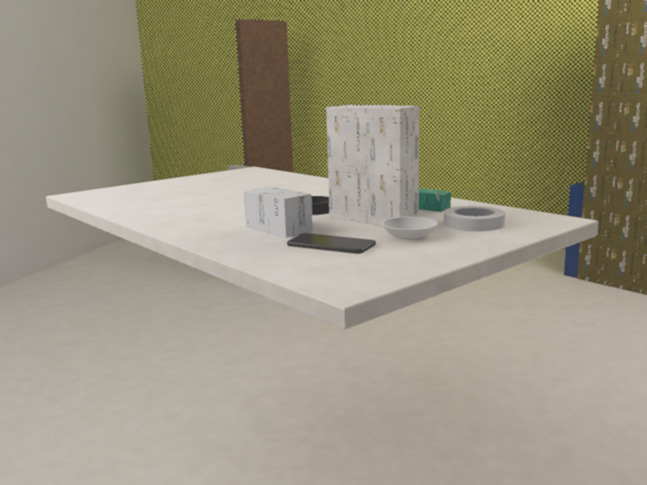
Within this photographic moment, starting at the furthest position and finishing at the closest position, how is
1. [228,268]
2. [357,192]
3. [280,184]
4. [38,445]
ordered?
[38,445]
[280,184]
[357,192]
[228,268]

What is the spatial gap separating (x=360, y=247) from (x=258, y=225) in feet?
0.827

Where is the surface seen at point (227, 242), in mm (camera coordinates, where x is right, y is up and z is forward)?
(-171, 1, 1137)

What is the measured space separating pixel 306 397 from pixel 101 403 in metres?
0.783

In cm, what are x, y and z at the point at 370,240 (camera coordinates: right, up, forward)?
(7.9, 0.3, 108.6)

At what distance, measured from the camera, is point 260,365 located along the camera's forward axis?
269.6 centimetres

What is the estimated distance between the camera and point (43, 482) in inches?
77.03

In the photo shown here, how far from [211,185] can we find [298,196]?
63.2cm

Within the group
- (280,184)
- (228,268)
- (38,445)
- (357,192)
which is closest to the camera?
(228,268)

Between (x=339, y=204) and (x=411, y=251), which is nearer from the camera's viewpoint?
(x=411, y=251)

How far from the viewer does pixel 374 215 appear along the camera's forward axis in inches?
48.14

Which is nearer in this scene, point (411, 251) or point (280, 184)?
point (411, 251)

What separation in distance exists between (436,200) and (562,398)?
139.0 cm

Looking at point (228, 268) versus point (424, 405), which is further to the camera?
point (424, 405)

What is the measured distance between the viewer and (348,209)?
1260mm

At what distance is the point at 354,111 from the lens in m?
1.198

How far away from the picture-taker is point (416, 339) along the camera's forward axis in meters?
2.913

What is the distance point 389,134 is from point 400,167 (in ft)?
0.209

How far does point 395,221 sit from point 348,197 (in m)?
0.127

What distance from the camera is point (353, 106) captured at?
1.241 meters

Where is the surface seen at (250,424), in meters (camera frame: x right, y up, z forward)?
(-0.258, -0.644, 2.245)

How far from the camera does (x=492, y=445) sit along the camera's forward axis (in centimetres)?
207.5

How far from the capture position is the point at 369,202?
4.013 feet
